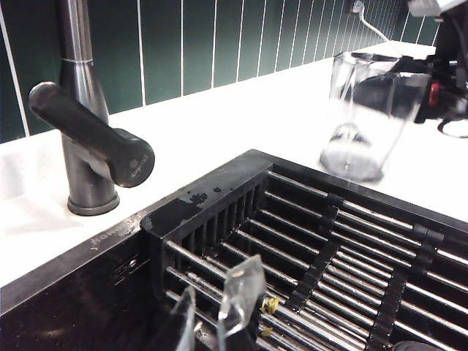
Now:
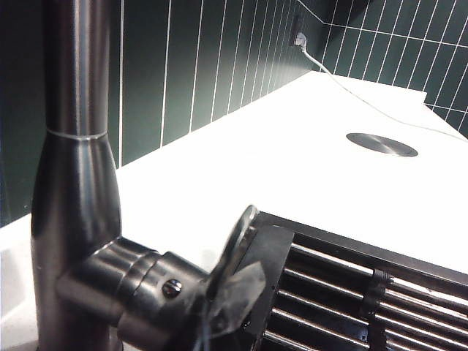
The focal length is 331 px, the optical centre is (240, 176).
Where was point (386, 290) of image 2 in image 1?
[339, 211]
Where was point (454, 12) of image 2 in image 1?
out of view
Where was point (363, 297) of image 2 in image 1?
[321, 216]
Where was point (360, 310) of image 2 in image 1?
[319, 227]
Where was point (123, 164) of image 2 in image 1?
[146, 104]
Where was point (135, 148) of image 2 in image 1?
[157, 93]
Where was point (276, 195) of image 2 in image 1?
[278, 141]
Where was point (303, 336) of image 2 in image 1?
[267, 238]
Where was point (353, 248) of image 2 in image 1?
[318, 178]
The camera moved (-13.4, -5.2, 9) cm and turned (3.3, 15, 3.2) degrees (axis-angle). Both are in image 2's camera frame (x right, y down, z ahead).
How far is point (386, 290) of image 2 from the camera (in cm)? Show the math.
In image 1: (339, 211)
Lens distortion: small
Corrected for the turn = (339, 211) rotated by (-3.3, -15, -3.2) degrees = (252, 226)
Parallax in x = 252 - 386 = -134 px
Pixels from centre = 252 - 240 = 12 px
Depth = (focal length * move right - pixels from centre * move ahead) / parallax = (331 * (-13.4) - 12 * 9) / (-134) = (-4435.4 - 108) / (-134) = -4543.4 / (-134) = 33.9 cm
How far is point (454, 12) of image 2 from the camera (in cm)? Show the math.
In image 1: out of view, so can't triangulate
Estimated depth ~ 156.4 cm
